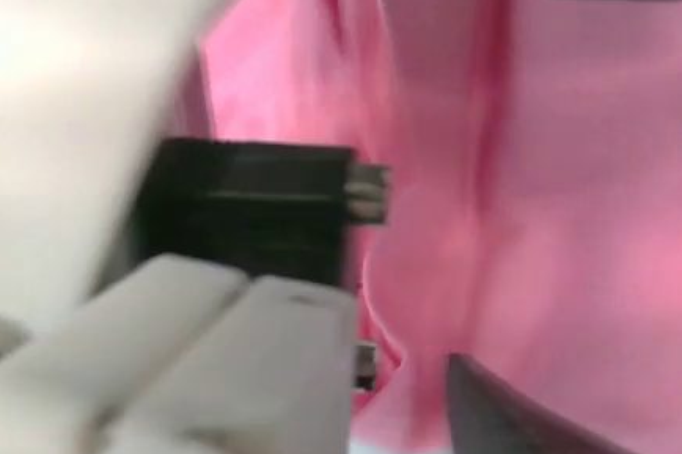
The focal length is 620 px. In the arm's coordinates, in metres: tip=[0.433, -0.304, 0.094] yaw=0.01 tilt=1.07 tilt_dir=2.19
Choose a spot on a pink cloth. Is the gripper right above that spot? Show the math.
Pink cloth: at (605, 231)
Where the gripper would land: (435, 350)
Error right in the image ≈ 0.043 m
Error up in the image ≈ 0.034 m
Image right, in the arm's axes = (cos(yaw), sin(yaw)) = (cos(0.01), sin(0.01)) = (1.000, 0.010)
Image up, in the arm's axes = (-sin(yaw), cos(yaw)) = (-0.010, 1.000)
Move = error right × image right + error up × image up = 0.043 × (1.000, 0.010) + 0.034 × (-0.010, 1.000) = (0.043, 0.034) m
Goal = tip + move = (0.433, -0.304) + (0.043, 0.034) = (0.476, -0.270) m
Distance to move = √(0.043² + 0.034²) = 0.055 m
Lined up (within 0.02 m)? 0.055 ≥ 0.02, so no
